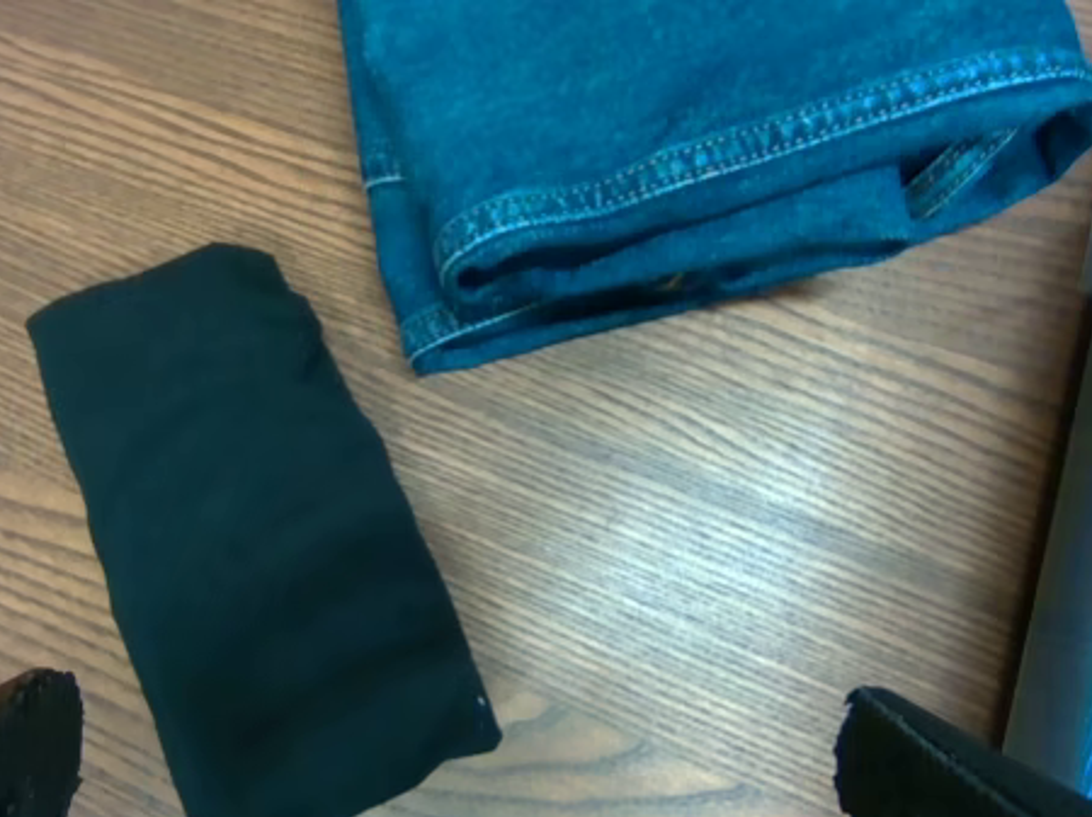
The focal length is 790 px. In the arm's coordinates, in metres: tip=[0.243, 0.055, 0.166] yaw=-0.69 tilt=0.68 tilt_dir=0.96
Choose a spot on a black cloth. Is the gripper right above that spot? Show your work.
Black cloth: at (285, 607)
Going straight down, the gripper lands at: (484, 651)
Error right in the image ~ -0.060 m
Error up in the image ~ 0.014 m
Image right, in the arm's axes = (cos(yaw), sin(yaw)) = (cos(-0.69), sin(-0.69)) = (0.771, -0.637)
Image up, in the arm's axes = (-sin(yaw), cos(yaw)) = (0.637, 0.771)
Move = error right * image right + error up * image up = -0.060 * (0.771, -0.637) + 0.014 * (0.637, 0.771) = (-0.037, 0.049) m
Goal = tip + move = (0.243, 0.055) + (-0.037, 0.049) = (0.206, 0.104) m
Length of the move = sqrt((-0.037)**2 + 0.049**2) = 0.061 m
Lined up (within 0.02 m)? 0.061 >= 0.02, so no
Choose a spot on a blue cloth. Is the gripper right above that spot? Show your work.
Blue cloth: at (644, 156)
Going straight down, the gripper lands at: (484, 651)
Error right in the image ~ 0.047 m
Error up in the image ~ 0.138 m
Image right, in the arm's axes = (cos(yaw), sin(yaw)) = (cos(-0.69), sin(-0.69)) = (0.771, -0.637)
Image up, in the arm's axes = (-sin(yaw), cos(yaw)) = (0.637, 0.771)
Move = error right * image right + error up * image up = 0.047 * (0.771, -0.637) + 0.138 * (0.637, 0.771) = (0.124, 0.076) m
Goal = tip + move = (0.243, 0.055) + (0.124, 0.076) = (0.367, 0.131) m
Length of the move = sqrt(0.124**2 + 0.076**2) = 0.145 m
Lined up (within 0.02 m)? 0.145 >= 0.02, so no
